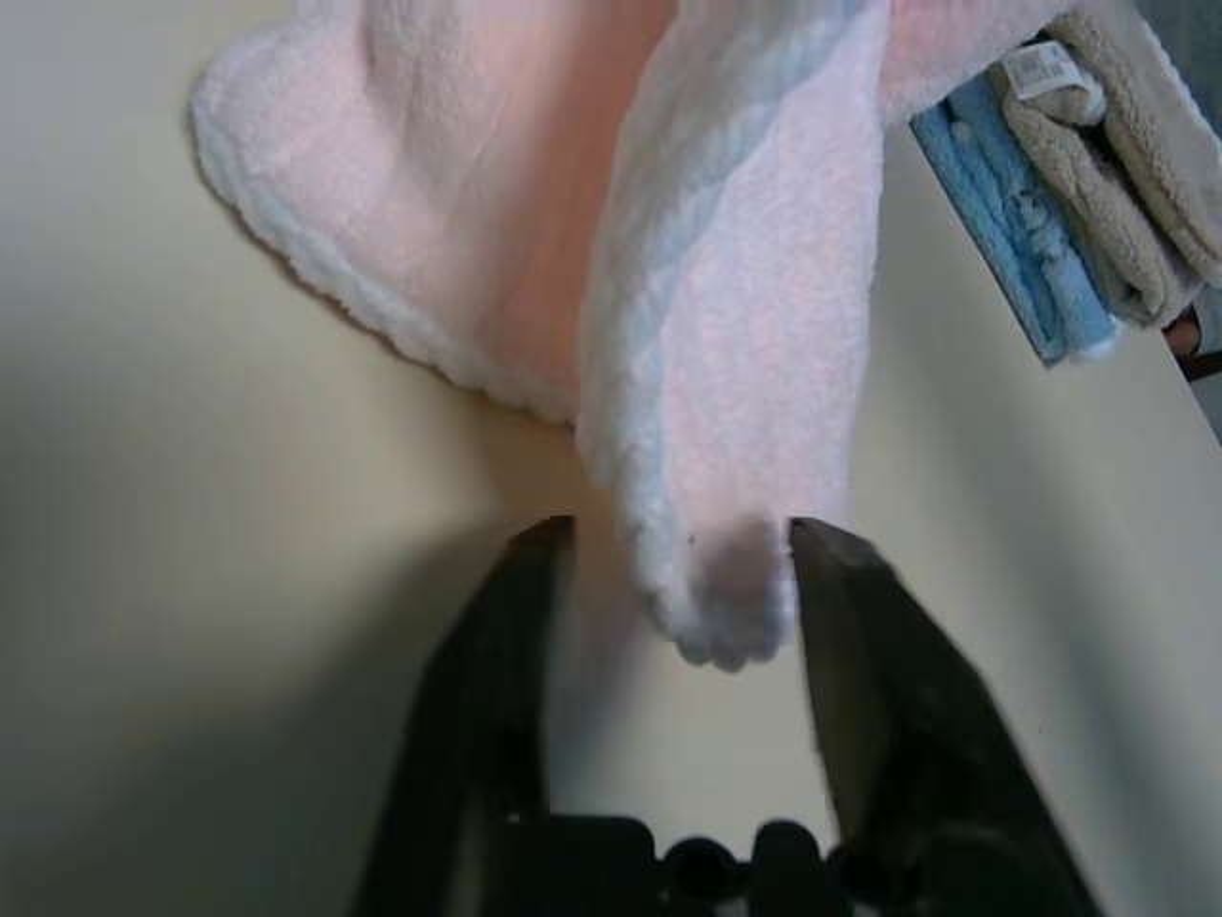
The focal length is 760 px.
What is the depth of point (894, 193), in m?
0.306
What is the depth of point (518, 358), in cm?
14.0
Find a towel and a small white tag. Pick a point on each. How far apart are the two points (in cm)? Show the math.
Towel: at (1016, 220), depth ≈ 34.1 cm
Small white tag: at (1041, 67), depth ≈ 31.7 cm
Gap in the image plane ≈ 5.7 cm
Depth gap = 34.1 - 31.7 = 2.4 cm
Straight-line distance = √(gap in the image plane² + depth gap²) = √(5.7² + 2.4²) = 6.2 cm
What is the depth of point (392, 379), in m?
0.128
